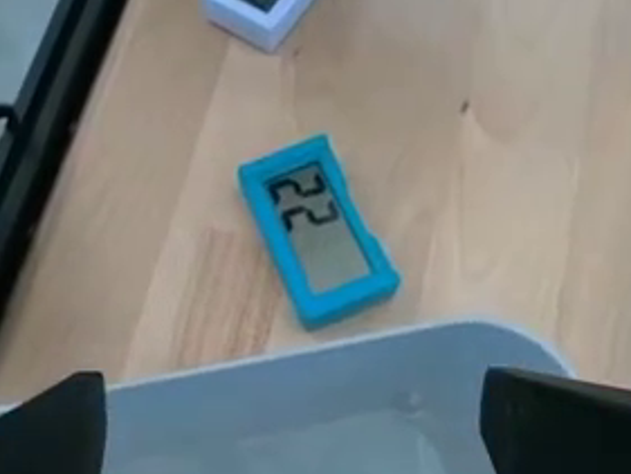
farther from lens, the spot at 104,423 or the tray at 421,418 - The tray at 421,418.
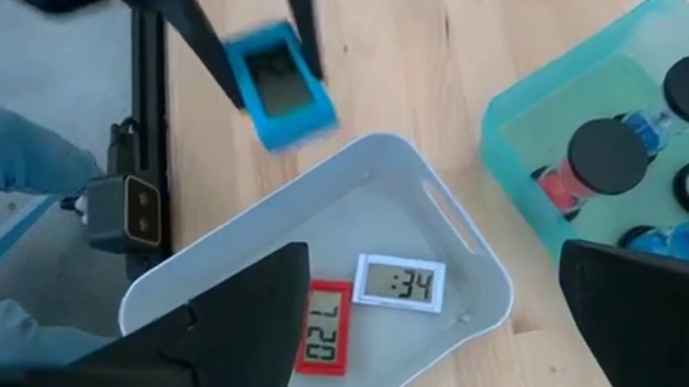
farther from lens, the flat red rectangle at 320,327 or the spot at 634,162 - The flat red rectangle at 320,327.
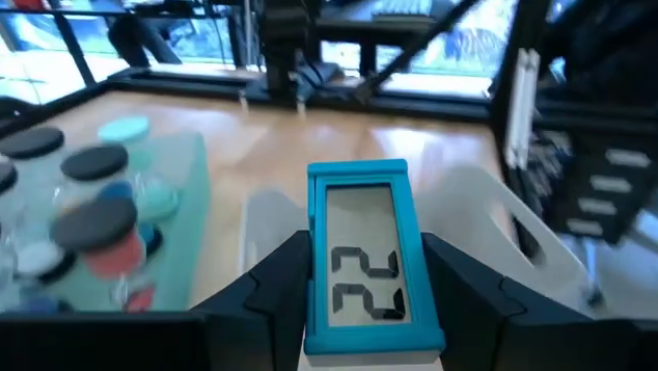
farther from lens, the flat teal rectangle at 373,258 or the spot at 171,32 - The spot at 171,32.
